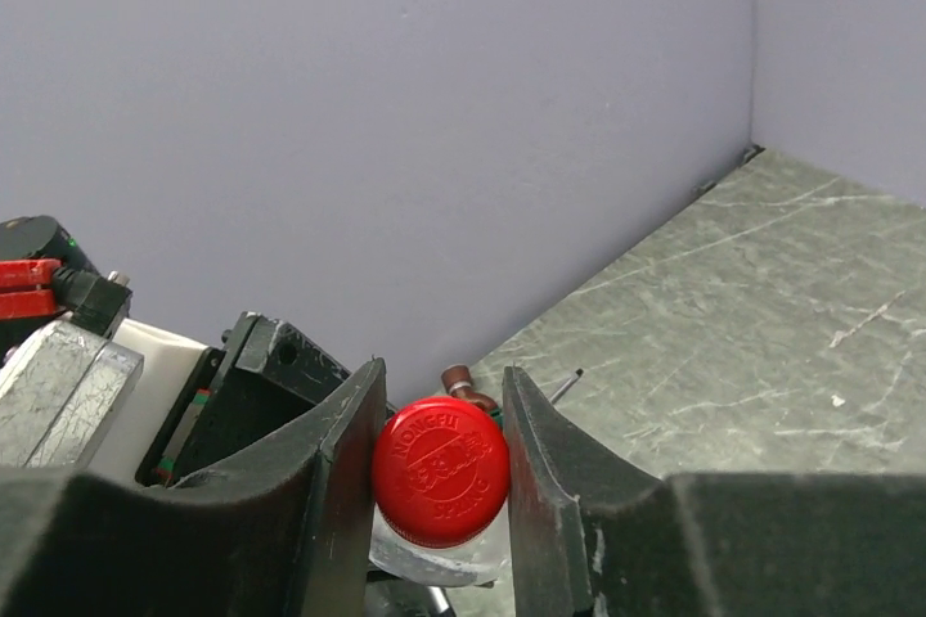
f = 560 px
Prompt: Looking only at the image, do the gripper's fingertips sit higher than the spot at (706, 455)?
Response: Yes.

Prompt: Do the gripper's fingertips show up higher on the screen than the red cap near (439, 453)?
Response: Yes.

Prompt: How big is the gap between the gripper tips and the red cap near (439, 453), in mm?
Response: About 36 mm straight-line.

